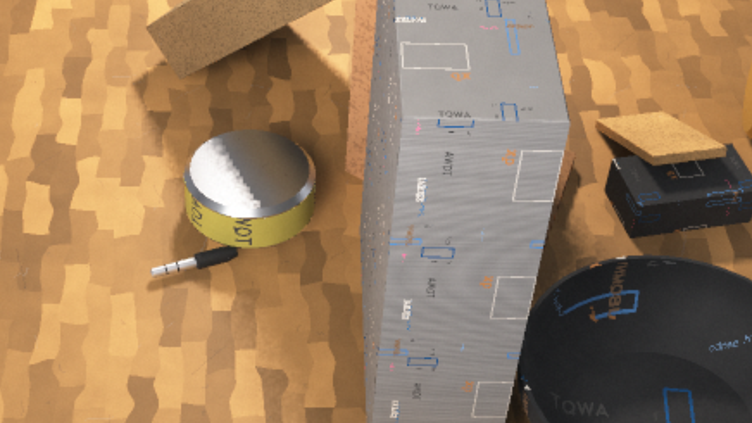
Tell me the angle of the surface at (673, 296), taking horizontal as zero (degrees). 61 degrees
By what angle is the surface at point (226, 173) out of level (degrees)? 0 degrees
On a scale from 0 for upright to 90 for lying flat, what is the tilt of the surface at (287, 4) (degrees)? 0 degrees
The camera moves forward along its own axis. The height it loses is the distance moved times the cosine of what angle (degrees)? 47 degrees
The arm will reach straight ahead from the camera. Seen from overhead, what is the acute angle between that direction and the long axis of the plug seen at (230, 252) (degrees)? 62 degrees
